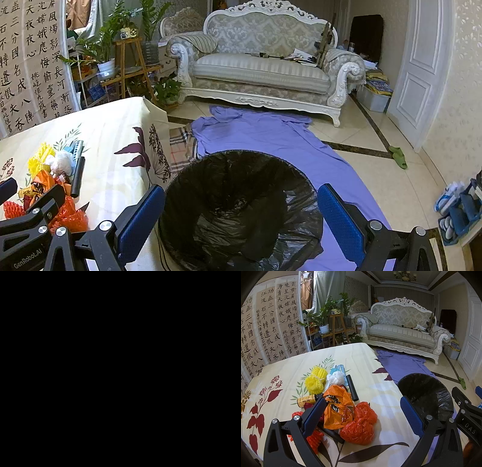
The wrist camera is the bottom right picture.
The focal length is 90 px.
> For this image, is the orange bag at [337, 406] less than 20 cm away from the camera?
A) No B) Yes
B
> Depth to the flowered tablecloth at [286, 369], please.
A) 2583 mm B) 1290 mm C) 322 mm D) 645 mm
C
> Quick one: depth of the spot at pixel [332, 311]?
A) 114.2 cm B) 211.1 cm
A
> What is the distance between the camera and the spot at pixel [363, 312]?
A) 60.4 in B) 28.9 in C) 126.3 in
C
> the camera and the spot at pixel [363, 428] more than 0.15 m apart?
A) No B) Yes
A
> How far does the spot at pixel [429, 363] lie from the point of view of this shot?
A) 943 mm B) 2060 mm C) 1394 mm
C
